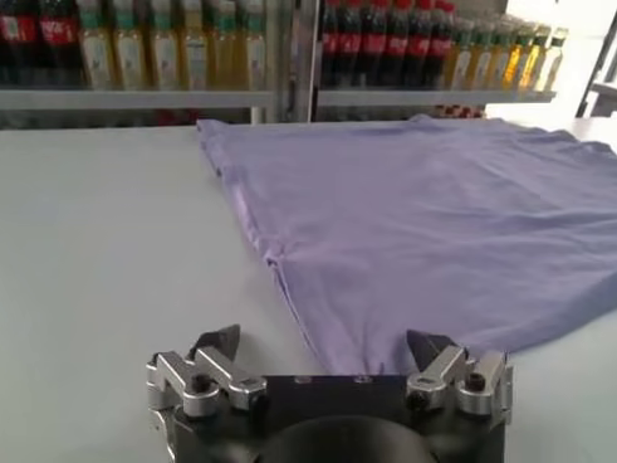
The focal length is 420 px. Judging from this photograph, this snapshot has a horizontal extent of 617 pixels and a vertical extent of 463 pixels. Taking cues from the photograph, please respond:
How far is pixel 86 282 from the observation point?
10.15 inches

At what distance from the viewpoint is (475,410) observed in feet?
0.519

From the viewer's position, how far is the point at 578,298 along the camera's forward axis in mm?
283

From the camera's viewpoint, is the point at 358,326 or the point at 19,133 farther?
the point at 19,133

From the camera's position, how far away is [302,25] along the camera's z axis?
91.4 centimetres

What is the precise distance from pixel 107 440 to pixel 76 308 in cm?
9.3

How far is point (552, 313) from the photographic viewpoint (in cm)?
26.9

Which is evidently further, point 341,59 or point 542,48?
point 542,48

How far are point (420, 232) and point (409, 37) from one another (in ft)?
3.201

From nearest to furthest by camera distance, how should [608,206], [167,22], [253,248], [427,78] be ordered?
1. [253,248]
2. [608,206]
3. [167,22]
4. [427,78]

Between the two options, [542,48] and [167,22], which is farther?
[542,48]

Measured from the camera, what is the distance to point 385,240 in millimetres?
333

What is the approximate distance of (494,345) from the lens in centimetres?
24.1

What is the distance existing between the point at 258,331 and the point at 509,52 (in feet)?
4.422

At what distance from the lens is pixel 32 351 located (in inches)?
8.19

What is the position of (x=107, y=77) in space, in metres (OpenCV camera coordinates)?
(-0.455, -0.347, 0.927)

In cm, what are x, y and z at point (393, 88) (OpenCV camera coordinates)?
(24.2, -40.5, 119.0)

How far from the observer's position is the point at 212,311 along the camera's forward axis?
24.7 centimetres

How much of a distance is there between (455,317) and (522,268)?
0.091 metres

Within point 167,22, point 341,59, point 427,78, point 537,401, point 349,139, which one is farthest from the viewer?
point 427,78

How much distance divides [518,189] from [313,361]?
1.101 feet

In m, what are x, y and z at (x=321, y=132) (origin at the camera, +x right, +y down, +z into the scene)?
(0.016, -0.130, 0.552)

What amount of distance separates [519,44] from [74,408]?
4.819 ft
